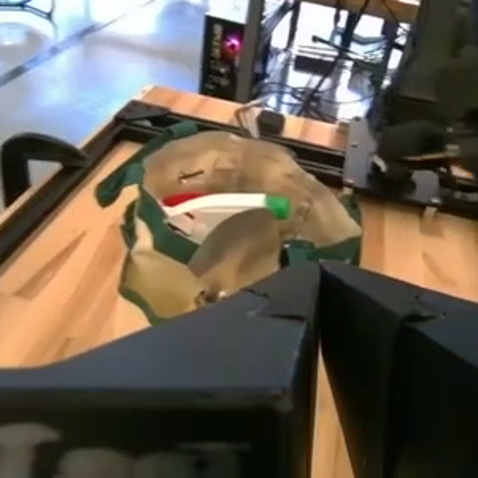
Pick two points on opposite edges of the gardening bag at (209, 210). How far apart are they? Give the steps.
Actual size ≈ 15.5 cm
Endpoints: (123, 236), (315, 179)
Size in the image = √((315 - 123)² + (236 - 179)²) = 200 px
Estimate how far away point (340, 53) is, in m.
2.87
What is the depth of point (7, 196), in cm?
61.1
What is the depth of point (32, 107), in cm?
250.7
